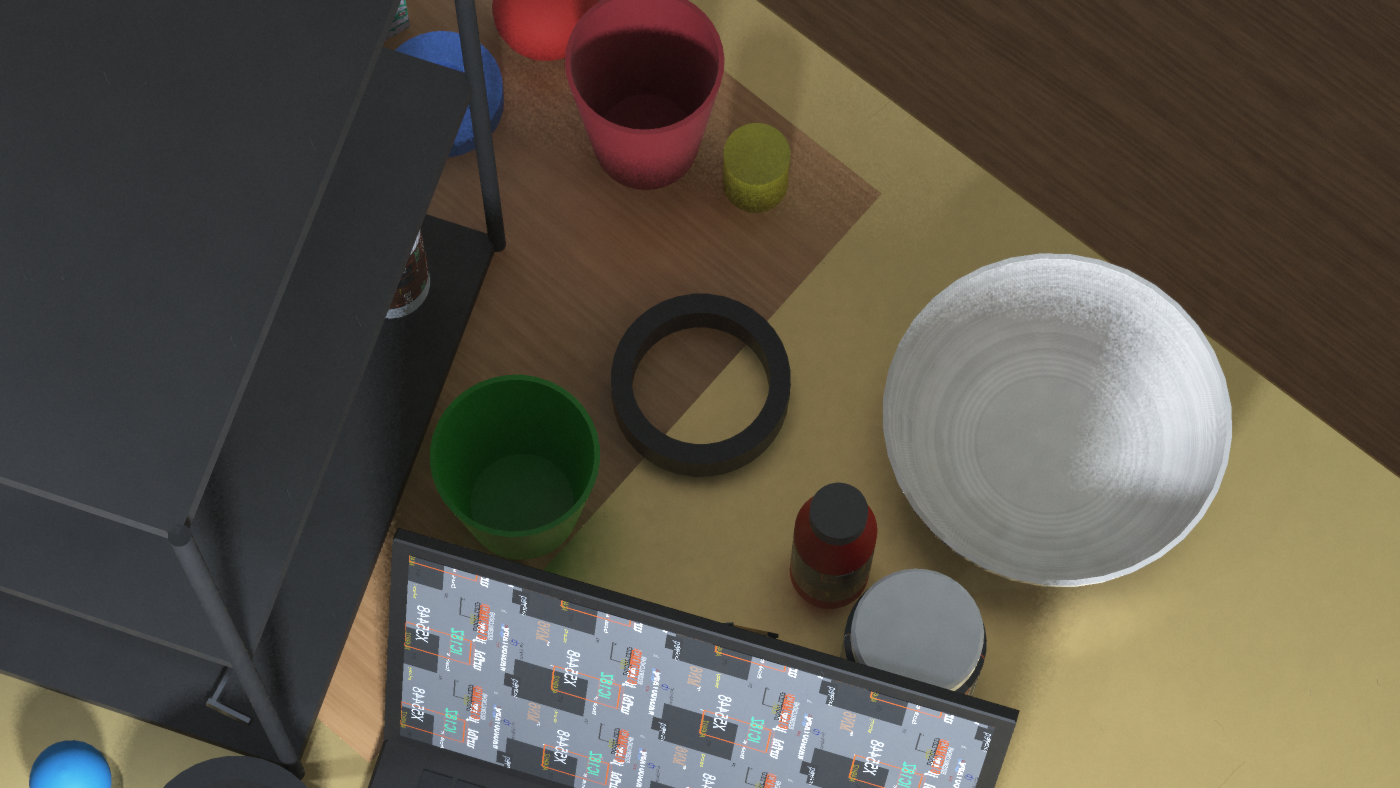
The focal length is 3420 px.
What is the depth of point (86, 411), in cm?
141.0
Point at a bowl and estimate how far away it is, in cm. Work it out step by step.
Location: (1057, 420)
Endpoints: (883, 420), (1231, 420)
Apparent size = 1231 - 883 = 348 px
Physical size: about 18.7 cm
Depth = focal length * physical size / apparent size = 3420 * 18.7 / 348 = 183.8 cm
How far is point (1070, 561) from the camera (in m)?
1.845
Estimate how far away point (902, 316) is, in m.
1.909
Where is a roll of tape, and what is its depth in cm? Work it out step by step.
Location: (700, 317)
Endpoints: (701, 294), (701, 476)
Apparent size = 476 - 294 = 182 px
Physical size: about 10.2 cm
Depth = focal length * physical size / apparent size = 3420 * 10.2 / 182 = 191.7 cm
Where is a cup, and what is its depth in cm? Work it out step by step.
Location: (645, 86)
Endpoints: (572, 95), (716, 95)
Apparent size = 716 - 572 = 144 px
Physical size: about 7.9 cm
Depth = focal length * physical size / apparent size = 3420 * 7.9 / 144 = 187.6 cm
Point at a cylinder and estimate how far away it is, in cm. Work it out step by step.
Location: (756, 167)
Endpoints: (756, 123), (756, 212)
Apparent size = 212 - 123 = 89 px
Physical size: about 5.1 cm
Depth = focal length * physical size / apparent size = 3420 * 5.1 / 89 = 196.0 cm
